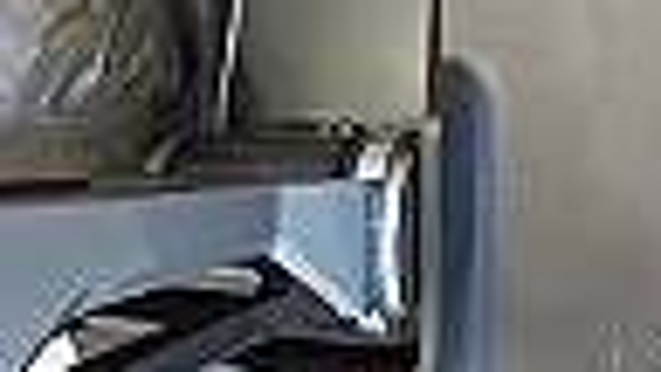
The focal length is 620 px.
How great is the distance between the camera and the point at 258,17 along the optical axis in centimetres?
50.6

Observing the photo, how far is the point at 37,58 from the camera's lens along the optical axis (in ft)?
1.120

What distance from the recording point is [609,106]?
36.9 centimetres

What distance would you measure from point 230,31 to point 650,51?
313 millimetres

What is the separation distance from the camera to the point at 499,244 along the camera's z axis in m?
0.385

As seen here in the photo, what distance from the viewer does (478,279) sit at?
383 millimetres

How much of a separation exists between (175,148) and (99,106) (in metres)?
0.052

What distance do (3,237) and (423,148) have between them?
253 millimetres

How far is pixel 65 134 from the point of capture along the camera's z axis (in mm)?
365

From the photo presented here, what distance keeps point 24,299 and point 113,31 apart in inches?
9.50

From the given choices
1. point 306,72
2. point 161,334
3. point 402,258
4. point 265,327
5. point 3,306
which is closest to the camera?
point 3,306

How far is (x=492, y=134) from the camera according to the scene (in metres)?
0.389

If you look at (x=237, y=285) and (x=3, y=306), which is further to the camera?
(x=237, y=285)

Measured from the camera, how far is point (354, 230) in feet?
1.090

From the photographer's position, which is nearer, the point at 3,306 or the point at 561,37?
the point at 3,306

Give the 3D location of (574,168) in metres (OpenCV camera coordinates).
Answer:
(0.147, -0.011, 0.374)

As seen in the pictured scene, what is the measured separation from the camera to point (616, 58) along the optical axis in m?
0.369

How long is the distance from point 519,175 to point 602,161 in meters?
0.048

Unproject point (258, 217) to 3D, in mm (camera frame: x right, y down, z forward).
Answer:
(-30, 13, 261)

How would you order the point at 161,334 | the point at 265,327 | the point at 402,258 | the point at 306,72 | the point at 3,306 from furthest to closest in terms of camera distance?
the point at 306,72 → the point at 402,258 → the point at 265,327 → the point at 161,334 → the point at 3,306

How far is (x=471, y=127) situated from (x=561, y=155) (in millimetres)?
56

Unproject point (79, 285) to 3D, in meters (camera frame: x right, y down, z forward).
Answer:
(-0.072, 0.028, 0.181)

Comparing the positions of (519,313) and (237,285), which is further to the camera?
(519,313)
